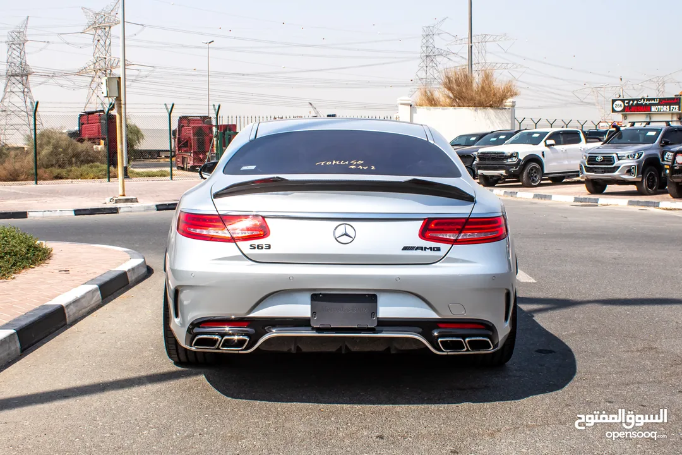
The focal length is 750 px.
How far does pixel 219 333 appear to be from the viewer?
399 centimetres

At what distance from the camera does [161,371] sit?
15.6 ft

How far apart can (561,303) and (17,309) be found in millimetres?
4620

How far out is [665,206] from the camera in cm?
1719

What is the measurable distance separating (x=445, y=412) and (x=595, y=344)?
1.89m

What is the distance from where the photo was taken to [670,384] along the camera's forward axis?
4.48 metres

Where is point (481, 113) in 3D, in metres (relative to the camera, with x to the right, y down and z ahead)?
(7.07, -5.74, 37.94)

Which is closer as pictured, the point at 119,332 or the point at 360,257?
the point at 360,257

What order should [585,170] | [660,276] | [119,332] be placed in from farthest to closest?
[585,170] → [660,276] → [119,332]

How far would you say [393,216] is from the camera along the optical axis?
3.95 meters

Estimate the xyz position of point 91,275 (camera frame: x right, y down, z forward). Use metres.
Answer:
(-2.45, 0.47, 7.41)

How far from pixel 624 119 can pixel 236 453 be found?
201ft

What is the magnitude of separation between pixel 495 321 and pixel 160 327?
2.93 meters

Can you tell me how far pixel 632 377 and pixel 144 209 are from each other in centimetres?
1323

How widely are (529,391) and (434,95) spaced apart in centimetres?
3712

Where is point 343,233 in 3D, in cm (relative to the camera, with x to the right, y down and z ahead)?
(1, 3, 392)

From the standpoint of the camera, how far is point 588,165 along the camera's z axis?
20.7 m

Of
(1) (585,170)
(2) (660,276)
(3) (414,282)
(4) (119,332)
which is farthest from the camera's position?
(1) (585,170)

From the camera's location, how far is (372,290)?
12.7 ft

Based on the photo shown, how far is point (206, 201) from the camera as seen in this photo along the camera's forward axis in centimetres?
412

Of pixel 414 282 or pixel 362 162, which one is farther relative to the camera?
pixel 362 162

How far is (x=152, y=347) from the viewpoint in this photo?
5.34 m

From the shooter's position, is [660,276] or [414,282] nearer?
[414,282]
